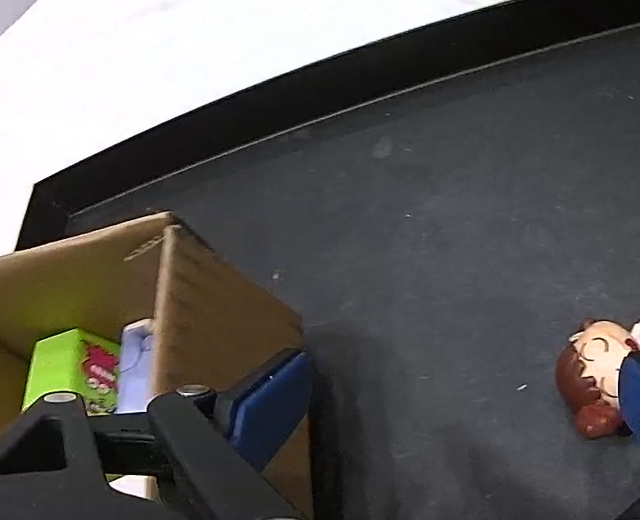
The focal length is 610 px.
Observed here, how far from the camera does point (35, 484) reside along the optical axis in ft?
0.224

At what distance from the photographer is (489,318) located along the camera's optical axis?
22.0 cm

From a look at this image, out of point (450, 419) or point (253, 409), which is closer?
point (253, 409)

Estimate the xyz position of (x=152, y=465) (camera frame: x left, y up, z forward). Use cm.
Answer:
(2.9, -3.4, 9.6)

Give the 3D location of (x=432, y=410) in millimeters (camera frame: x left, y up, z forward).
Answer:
(-39, -55, 215)

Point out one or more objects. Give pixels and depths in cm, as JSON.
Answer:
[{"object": "black tray", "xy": [610, 196], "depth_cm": 21.8}, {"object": "doll figurine", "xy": [597, 368], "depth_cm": 16.7}]

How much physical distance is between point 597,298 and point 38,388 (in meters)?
0.220

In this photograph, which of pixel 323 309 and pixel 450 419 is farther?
pixel 323 309

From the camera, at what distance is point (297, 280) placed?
26.7 cm

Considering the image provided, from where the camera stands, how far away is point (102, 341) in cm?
24.2

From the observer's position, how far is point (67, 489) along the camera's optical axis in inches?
2.67

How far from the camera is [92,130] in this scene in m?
0.414

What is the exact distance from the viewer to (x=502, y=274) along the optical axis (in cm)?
22.5

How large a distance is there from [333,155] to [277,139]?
1.51 inches

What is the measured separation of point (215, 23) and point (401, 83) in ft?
0.624

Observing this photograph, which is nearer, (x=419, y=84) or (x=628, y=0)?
(x=628, y=0)

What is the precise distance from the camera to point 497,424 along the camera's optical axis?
20.2 centimetres

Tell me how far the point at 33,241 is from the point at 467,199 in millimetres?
252
